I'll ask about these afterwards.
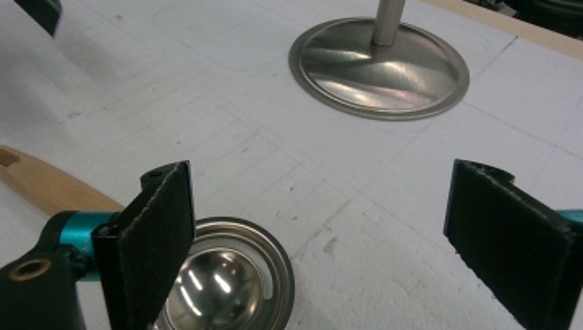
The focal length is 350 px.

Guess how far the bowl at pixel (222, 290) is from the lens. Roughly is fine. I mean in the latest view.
6 inches
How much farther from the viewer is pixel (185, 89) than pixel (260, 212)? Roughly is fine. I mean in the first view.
3 inches
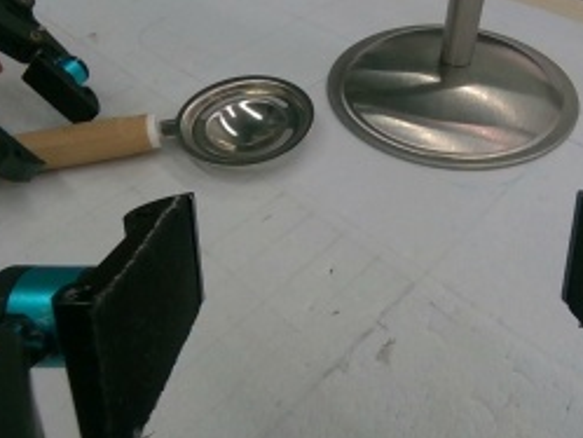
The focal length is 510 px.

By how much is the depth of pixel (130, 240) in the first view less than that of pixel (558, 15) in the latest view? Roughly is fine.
12 inches
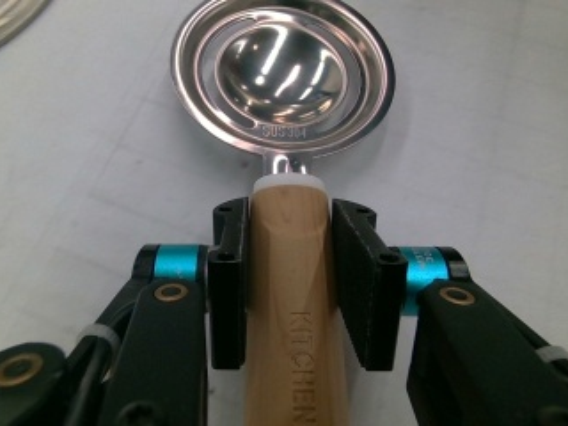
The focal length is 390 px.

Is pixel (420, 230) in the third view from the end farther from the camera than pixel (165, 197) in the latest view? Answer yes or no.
yes
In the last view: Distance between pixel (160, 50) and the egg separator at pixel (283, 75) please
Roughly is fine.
2 inches
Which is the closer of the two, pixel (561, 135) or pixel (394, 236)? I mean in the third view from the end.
pixel (394, 236)
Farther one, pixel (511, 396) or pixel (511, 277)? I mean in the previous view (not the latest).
pixel (511, 277)
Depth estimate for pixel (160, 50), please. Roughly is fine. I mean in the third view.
5 inches
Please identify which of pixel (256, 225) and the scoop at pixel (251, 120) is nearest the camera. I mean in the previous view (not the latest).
pixel (256, 225)
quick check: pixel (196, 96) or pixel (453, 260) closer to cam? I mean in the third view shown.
pixel (453, 260)
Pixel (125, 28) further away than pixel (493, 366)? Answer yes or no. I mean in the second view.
yes
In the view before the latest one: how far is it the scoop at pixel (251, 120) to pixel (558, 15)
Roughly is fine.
10 inches
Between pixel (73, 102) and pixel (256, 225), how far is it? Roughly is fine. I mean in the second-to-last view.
5 inches
